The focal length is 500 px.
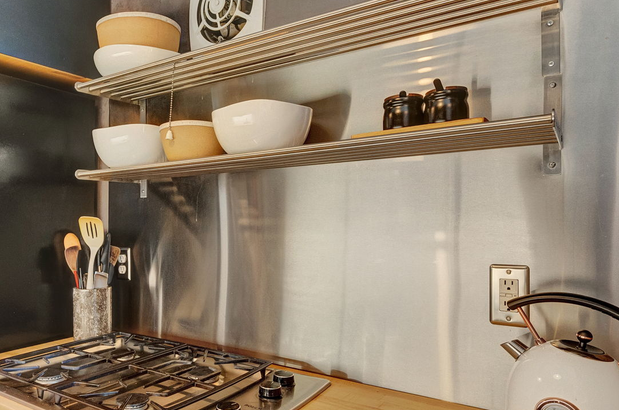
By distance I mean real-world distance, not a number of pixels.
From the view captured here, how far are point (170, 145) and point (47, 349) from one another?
2.36 feet

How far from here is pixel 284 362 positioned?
4.50 ft

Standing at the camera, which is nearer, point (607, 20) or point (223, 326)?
point (607, 20)

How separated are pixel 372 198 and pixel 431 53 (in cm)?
35

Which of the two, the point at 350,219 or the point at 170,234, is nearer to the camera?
the point at 350,219

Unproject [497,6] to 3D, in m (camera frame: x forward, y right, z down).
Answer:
(1.08, 0.35, -0.39)

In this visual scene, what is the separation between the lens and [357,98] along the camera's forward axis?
4.27ft

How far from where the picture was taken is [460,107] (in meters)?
1.03

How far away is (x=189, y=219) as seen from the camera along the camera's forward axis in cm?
155

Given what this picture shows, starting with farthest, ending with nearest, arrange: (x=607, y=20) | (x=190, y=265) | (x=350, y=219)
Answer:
(x=190, y=265)
(x=350, y=219)
(x=607, y=20)

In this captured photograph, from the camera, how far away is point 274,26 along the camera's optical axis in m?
1.46

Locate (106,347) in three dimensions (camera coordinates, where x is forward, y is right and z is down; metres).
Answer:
(1.41, -0.62, 0.43)

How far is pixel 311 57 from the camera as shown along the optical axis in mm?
1335

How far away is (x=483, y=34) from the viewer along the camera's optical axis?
1.17 m

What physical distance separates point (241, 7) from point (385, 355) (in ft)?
3.47

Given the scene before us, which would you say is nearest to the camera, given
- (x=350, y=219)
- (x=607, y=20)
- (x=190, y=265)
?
(x=607, y=20)

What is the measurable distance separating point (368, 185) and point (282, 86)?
380 mm

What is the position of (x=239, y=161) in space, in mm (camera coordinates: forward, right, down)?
(1210, -178, -106)

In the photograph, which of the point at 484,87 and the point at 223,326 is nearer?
the point at 484,87

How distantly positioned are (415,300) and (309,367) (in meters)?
0.35

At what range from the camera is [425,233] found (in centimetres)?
121

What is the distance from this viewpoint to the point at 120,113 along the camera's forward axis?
5.64ft

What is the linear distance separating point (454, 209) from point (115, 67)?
0.97 m
